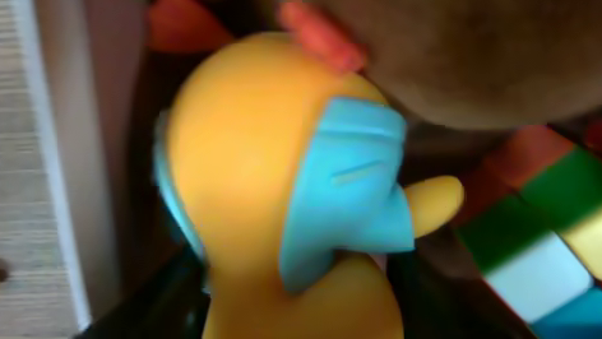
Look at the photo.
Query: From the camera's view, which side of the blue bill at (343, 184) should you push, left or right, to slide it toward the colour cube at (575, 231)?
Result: Left.
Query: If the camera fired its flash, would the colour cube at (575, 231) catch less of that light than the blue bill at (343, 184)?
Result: Yes.
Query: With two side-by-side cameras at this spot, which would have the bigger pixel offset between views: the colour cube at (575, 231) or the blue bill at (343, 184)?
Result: The blue bill.
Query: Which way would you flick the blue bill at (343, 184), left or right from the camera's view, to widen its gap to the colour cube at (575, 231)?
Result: Left.
